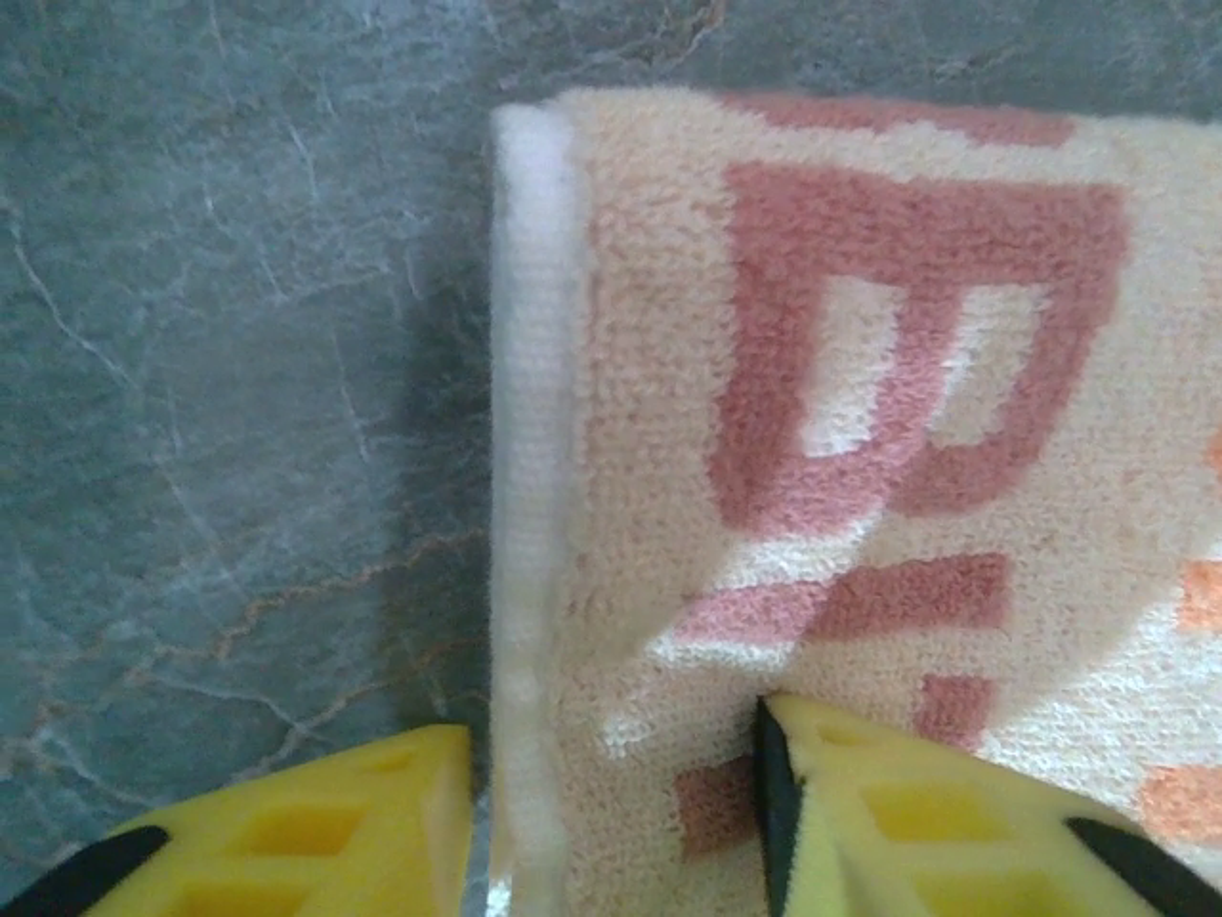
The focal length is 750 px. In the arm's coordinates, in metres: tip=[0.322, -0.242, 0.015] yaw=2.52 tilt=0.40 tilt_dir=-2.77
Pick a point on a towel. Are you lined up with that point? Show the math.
Towel: at (860, 371)
Going straight down, the gripper lands at: (611, 738)
Offset right in the image ≈ 0.025 m
Offset up in the image ≈ 0.045 m
Image right, in the arm's axes = (cos(yaw), sin(yaw)) = (cos(2.52), sin(2.52)) = (-0.813, 0.582)
Image up, in the arm's axes = (-sin(yaw), cos(yaw)) = (-0.582, -0.813)
Move = offset right × image right + offset up × image up = 0.025 × (-0.813, 0.582) + 0.045 × (-0.582, -0.813) = (-0.047, -0.022) m
Target = tip + move = (0.322, -0.242) + (-0.047, -0.022) = (0.275, -0.264) m
Distance to move = √((-0.047)² + (-0.022)²) = 0.052 m
Lined up (within 0.02 m)? 0.052 ≥ 0.02, so no
